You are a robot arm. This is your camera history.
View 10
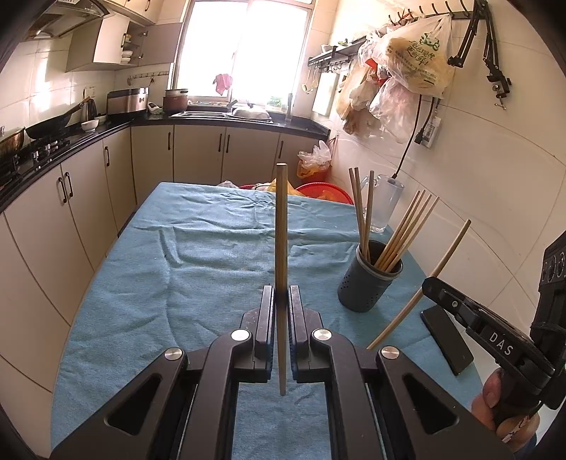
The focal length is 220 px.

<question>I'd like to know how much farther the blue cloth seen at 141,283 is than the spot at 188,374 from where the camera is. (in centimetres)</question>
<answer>by 22.4 centimeters</answer>
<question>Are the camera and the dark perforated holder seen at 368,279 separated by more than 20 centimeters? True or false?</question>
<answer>True.</answer>
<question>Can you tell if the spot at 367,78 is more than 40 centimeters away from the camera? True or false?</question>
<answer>True.</answer>
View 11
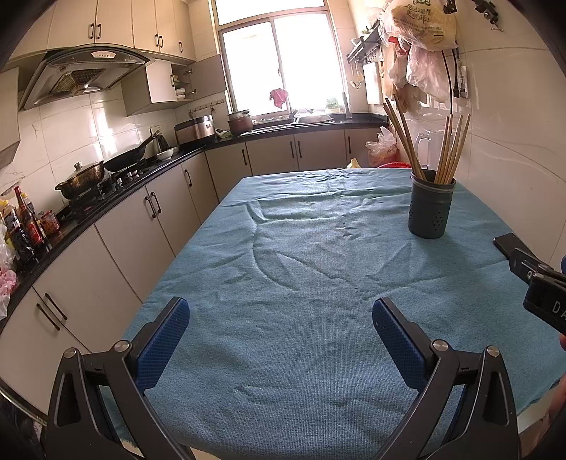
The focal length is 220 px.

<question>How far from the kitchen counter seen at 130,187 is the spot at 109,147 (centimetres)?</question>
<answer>My estimate is 72.1 centimeters.</answer>
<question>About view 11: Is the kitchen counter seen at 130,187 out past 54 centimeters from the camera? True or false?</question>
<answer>True.</answer>
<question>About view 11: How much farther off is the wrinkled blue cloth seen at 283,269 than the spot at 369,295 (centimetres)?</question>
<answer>6.6 centimeters behind.</answer>
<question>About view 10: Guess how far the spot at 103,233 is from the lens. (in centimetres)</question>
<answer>It's 101.5 centimeters away.</answer>
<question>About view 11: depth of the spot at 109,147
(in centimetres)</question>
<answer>About 113.6 centimeters from the camera.</answer>
